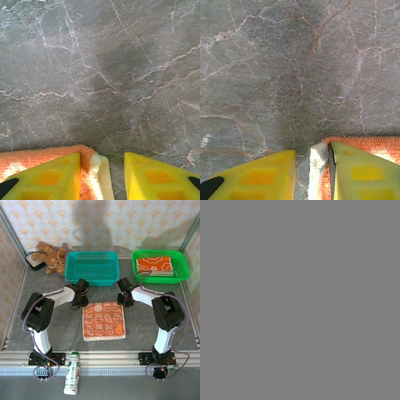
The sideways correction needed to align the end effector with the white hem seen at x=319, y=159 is 4 millimeters right.
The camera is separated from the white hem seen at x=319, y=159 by 90 millimeters.
